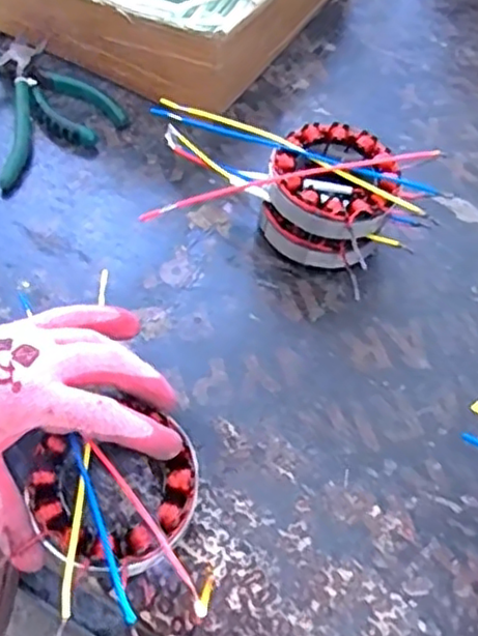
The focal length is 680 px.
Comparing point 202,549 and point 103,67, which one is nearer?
point 202,549

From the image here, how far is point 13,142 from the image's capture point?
0.506m

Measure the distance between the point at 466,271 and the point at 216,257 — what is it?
17.9 cm

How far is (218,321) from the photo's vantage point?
0.454 meters

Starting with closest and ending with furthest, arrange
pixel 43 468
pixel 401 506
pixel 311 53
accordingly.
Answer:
pixel 43 468 < pixel 401 506 < pixel 311 53

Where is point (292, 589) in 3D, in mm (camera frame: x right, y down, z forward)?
(27, 139, 370)

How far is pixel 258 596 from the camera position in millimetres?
367

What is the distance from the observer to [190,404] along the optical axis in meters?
0.418

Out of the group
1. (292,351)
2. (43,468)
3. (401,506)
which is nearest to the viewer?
(43,468)

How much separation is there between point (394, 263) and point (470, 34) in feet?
1.035

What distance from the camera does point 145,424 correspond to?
0.352 m

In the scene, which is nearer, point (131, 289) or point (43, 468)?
point (43, 468)

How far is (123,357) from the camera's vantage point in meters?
0.359

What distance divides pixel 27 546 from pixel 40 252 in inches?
7.95

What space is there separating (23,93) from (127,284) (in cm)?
19.3

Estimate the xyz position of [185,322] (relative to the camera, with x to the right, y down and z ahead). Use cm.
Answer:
(-3.6, 0.3, 44.9)

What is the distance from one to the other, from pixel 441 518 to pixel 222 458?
125 mm

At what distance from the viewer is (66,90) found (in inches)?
21.54

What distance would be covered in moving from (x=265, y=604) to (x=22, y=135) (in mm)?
368

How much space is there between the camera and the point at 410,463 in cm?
41.4

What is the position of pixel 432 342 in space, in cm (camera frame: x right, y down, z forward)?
(12.7, 1.5, 46.0)

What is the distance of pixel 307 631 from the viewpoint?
1.183 feet

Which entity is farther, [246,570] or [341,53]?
[341,53]
